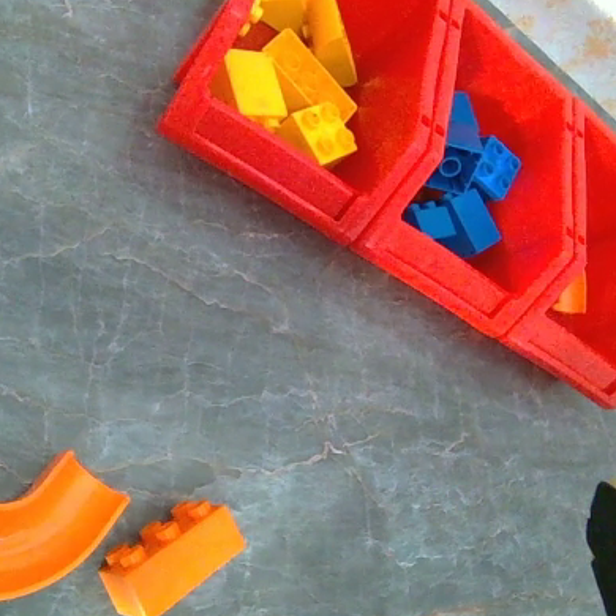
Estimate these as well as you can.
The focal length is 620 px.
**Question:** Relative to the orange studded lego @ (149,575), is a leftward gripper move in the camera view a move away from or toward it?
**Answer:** toward

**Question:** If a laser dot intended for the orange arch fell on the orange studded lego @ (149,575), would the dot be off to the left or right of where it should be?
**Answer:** right

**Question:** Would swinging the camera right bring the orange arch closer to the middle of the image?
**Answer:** no

